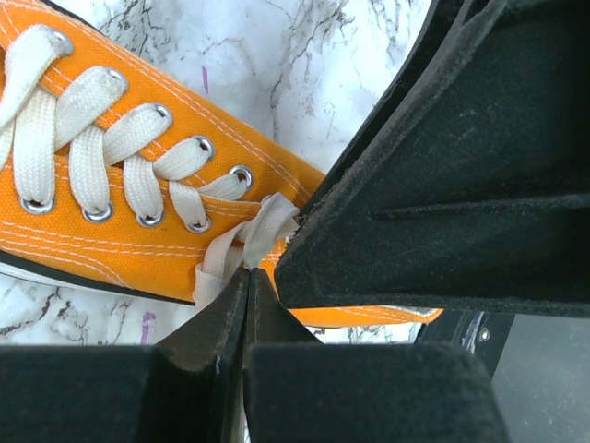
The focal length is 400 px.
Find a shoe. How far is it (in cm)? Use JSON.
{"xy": [70, 177], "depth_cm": 11.8}
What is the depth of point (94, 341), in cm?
17.0
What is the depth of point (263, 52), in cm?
20.1
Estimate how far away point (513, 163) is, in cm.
8.3
